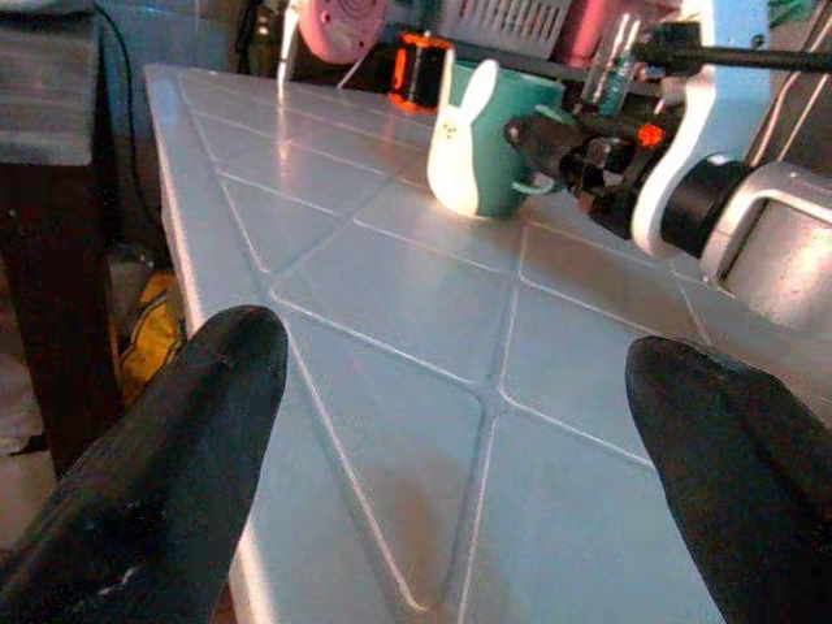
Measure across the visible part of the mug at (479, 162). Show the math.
Physical size ≈ 9.6 cm
Edge pixels: (466, 215), (505, 68)
Size in pixels = √((505 − 466)² + (215 − 68)²) = 152 px
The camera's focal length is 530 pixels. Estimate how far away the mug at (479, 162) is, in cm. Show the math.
Depth = focal length × physical size / size in pixels = 530 × 9.6 / 152 = 33.5 cm
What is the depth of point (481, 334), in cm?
23.8
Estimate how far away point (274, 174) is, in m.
0.366
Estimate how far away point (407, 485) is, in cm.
15.5
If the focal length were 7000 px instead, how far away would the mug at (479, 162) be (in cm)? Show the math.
Depth = focal length × physical size / size in pixels = 7000 × 9.6 / 152 = 442.1 cm
